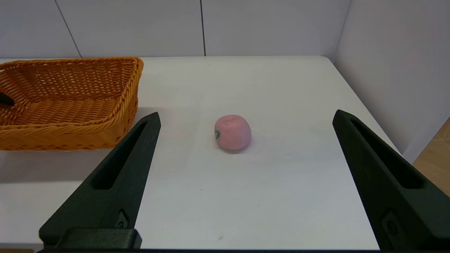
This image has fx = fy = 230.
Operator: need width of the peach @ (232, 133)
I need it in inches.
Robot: 2.4 inches or so.
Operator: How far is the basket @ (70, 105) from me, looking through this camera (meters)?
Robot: Approximately 0.485 meters.
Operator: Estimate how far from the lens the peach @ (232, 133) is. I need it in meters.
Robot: Maybe 0.370 meters.
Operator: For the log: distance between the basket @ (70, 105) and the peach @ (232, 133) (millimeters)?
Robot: About 368 millimeters.
